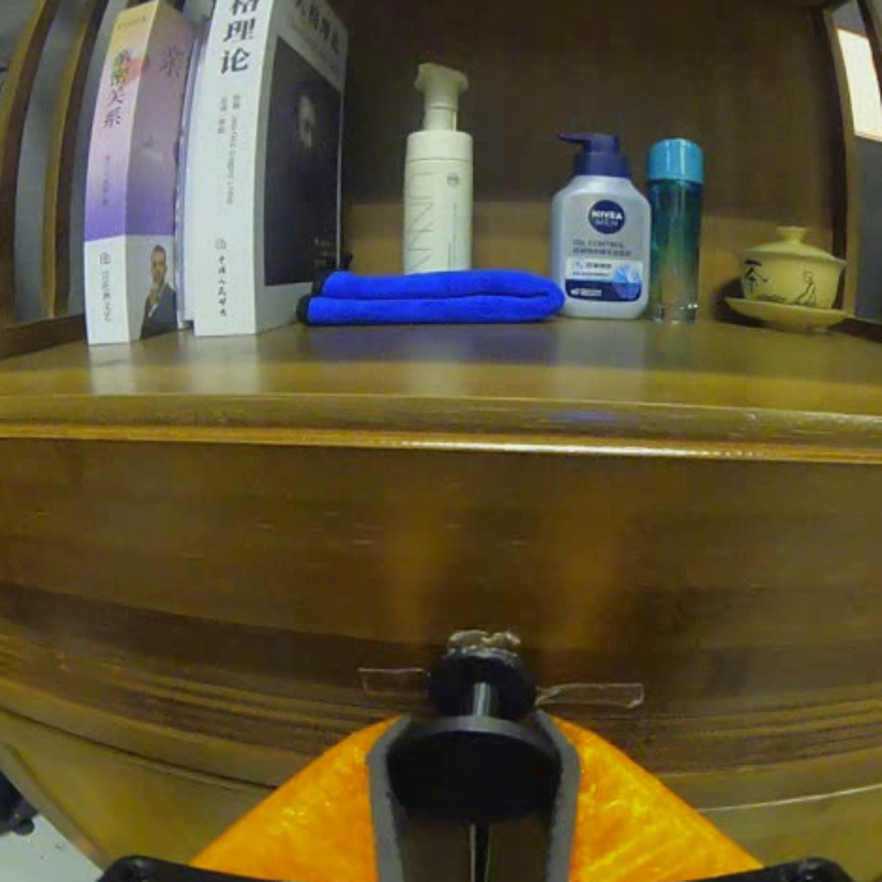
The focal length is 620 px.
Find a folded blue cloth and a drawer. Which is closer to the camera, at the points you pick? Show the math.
Folded blue cloth: pixel (434, 296), depth ≈ 30.1 cm
Drawer: pixel (513, 637), depth ≈ 14.9 cm
Comparison: 14.9 < 30.1
Closer: drawer
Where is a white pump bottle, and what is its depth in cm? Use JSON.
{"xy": [438, 172], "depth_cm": 32.6}
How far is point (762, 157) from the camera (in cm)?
38.9
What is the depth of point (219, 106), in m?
0.225
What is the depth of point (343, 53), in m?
0.334
